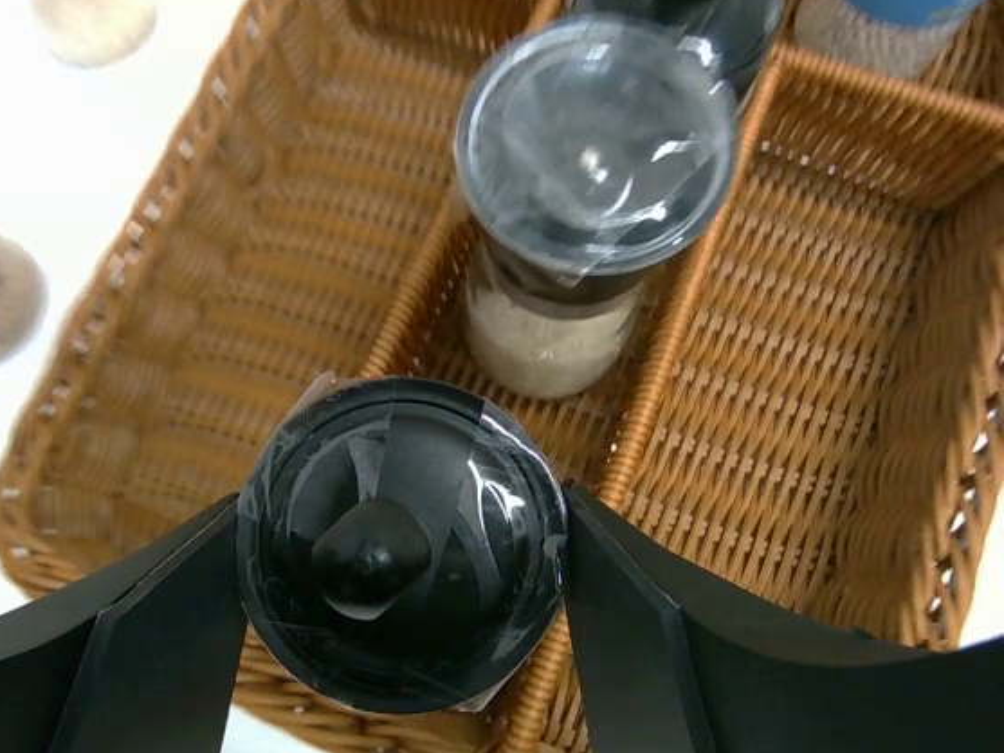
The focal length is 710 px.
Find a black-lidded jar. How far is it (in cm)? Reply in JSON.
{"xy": [404, 512], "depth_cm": 11.7}
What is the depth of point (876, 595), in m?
0.224
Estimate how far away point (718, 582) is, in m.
0.092
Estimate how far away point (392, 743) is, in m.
0.210
